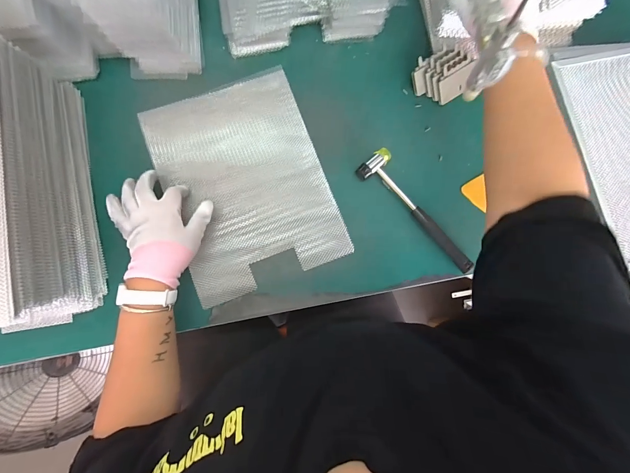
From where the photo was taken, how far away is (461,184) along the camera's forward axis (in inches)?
20.46

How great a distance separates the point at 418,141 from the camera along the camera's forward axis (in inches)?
20.78

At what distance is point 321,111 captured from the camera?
546mm

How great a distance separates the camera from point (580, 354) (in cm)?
20.3

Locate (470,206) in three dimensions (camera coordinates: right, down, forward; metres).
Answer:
(0.257, -0.050, 0.501)

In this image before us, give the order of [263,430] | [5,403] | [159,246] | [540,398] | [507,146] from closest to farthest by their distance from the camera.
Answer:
[540,398], [263,430], [507,146], [159,246], [5,403]

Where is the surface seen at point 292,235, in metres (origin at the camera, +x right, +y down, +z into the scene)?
(-0.036, -0.002, 0.482)

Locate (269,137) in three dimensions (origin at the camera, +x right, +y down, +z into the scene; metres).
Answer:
(-0.075, -0.165, 0.506)

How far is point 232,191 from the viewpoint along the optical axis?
489 millimetres

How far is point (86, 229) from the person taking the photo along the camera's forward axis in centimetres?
44.4

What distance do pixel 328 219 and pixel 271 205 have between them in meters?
0.09

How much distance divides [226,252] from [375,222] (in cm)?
25.6

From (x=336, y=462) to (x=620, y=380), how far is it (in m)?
0.19

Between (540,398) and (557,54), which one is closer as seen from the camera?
(540,398)

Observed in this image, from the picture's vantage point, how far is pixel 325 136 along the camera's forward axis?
54.7 centimetres

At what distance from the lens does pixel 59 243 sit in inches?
15.54

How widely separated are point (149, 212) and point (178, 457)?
0.963 ft

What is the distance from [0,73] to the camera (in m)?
0.36

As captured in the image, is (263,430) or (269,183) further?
(269,183)

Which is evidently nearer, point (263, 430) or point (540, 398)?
point (540, 398)

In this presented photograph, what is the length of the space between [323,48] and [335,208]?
285 millimetres

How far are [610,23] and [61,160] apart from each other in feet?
3.61

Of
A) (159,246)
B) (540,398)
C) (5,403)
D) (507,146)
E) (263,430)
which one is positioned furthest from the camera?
(5,403)
